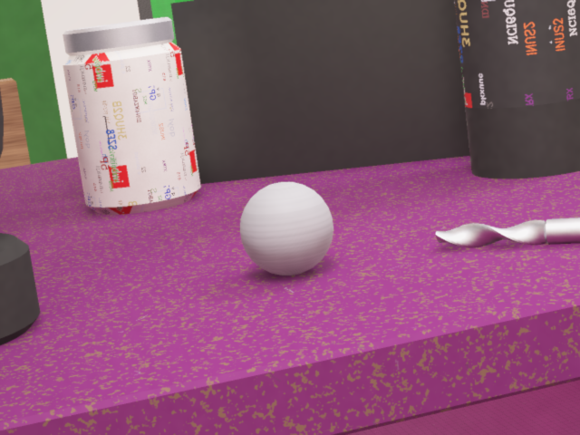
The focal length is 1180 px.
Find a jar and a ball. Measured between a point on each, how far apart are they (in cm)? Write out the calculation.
Jar: pixel (130, 117), depth ≈ 69.2 cm
Ball: pixel (286, 228), depth ≈ 48.4 cm
Difference in the image plane ≈ 11.2 cm
Depth difference = 69.2 − 48.4 = 20.8 cm
Distance = √(difference in the image plane² + depth difference²) = √(11.2² + 20.8²) = 23.6 cm
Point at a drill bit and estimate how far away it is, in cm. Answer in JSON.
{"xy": [516, 234], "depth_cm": 50.1}
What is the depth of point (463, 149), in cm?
75.8
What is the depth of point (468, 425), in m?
2.798
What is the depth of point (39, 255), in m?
0.621
